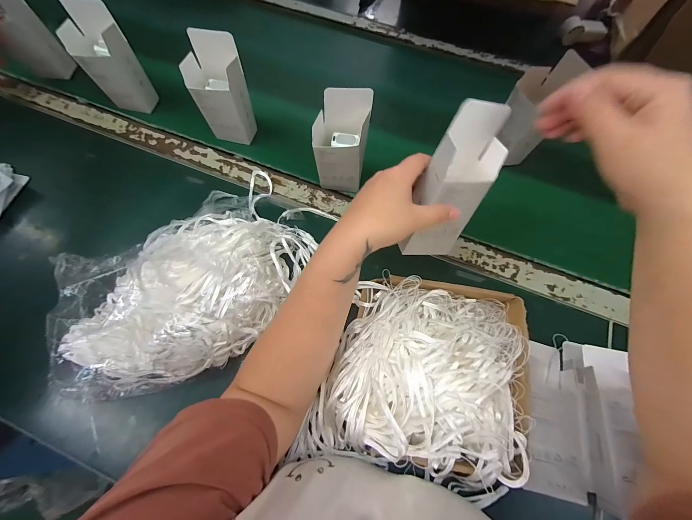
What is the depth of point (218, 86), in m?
0.415
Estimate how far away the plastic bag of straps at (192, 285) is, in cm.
36.9
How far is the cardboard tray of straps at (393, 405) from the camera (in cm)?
33.5
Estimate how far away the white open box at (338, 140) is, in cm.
40.7
